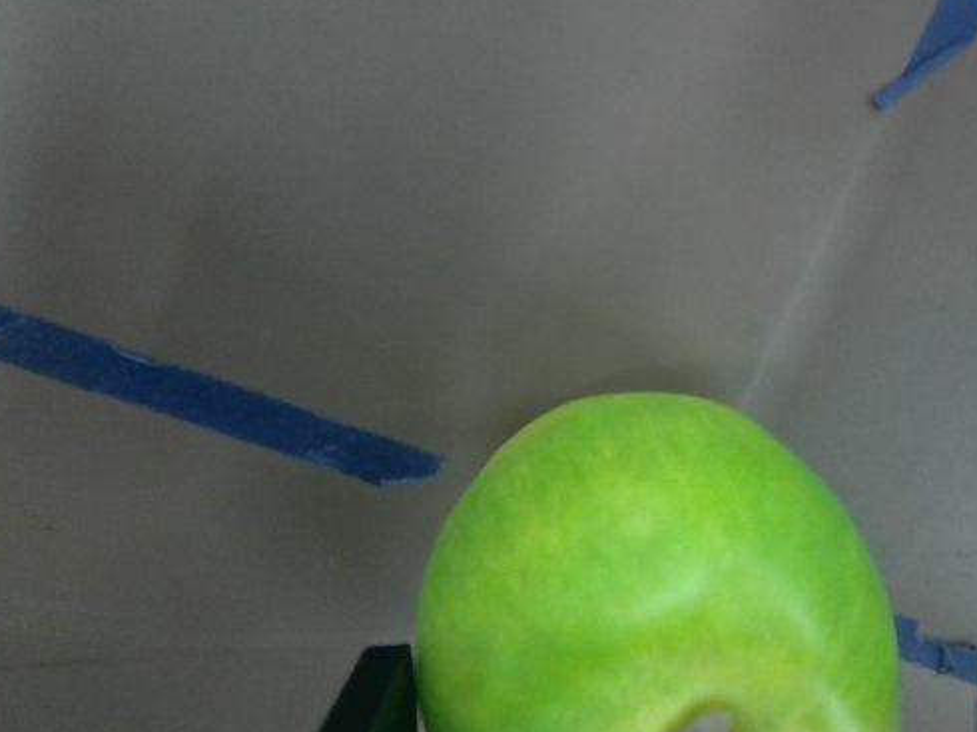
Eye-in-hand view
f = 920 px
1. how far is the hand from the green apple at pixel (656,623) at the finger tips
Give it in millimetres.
31
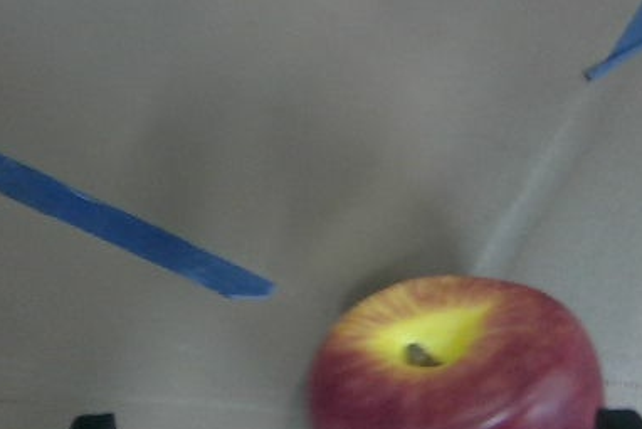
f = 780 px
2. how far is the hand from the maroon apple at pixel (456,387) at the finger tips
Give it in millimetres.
40
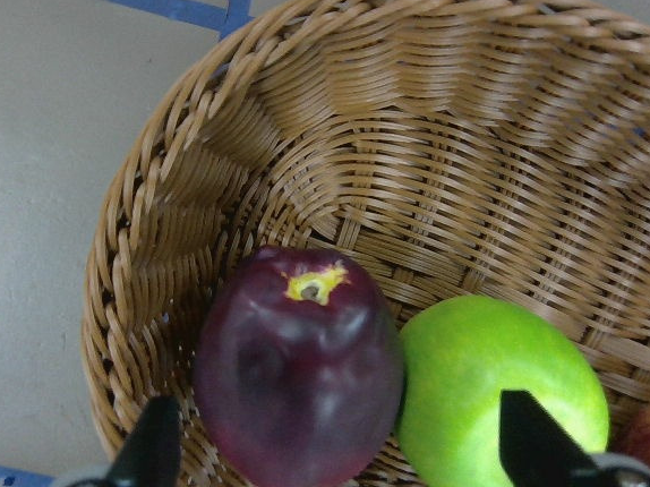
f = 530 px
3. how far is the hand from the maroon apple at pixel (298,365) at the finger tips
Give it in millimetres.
17
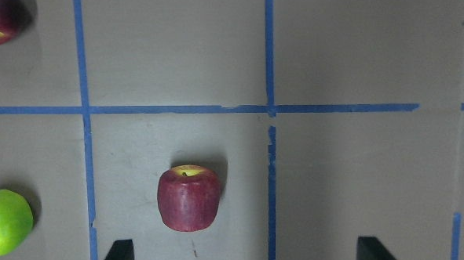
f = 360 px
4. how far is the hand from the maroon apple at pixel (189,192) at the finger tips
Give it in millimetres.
252
